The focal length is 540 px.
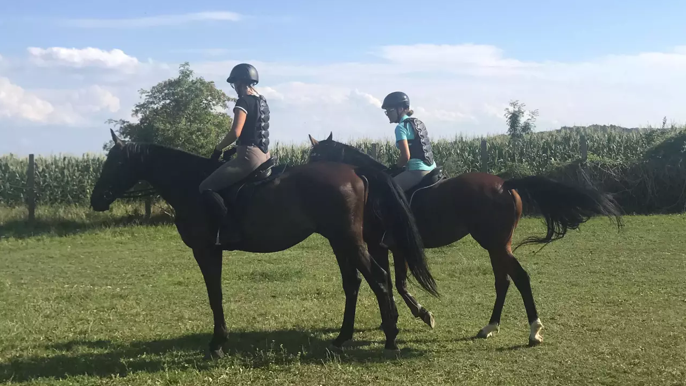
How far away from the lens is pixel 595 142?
2166 centimetres

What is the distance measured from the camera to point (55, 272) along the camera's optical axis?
1140 centimetres

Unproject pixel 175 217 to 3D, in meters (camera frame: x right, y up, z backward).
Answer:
(-1.93, -0.28, -6.18)

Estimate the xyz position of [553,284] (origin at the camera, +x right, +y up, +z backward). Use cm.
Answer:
(359, -156, -916)

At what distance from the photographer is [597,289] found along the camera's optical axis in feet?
28.4

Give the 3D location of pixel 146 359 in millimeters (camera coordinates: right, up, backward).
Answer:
(-2181, -1844, -5950)

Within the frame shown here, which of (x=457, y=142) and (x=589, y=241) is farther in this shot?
(x=457, y=142)

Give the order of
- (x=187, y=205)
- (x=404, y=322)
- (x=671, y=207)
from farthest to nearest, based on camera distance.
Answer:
(x=671, y=207), (x=404, y=322), (x=187, y=205)

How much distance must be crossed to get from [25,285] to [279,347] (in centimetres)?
647

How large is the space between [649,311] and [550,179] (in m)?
2.38

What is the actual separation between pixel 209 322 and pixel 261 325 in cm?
80

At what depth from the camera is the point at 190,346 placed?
641 centimetres

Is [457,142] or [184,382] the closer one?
[184,382]

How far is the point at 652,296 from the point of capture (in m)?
7.93

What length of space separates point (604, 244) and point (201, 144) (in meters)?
12.3

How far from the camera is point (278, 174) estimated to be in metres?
6.09

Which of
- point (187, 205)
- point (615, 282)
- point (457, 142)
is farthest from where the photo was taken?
point (457, 142)

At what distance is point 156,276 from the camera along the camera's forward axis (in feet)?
35.6

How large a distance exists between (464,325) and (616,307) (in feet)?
7.51

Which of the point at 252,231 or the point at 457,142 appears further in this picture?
the point at 457,142

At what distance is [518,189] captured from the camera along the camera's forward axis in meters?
6.59

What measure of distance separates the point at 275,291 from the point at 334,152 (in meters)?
3.12

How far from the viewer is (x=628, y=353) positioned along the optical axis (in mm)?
5532
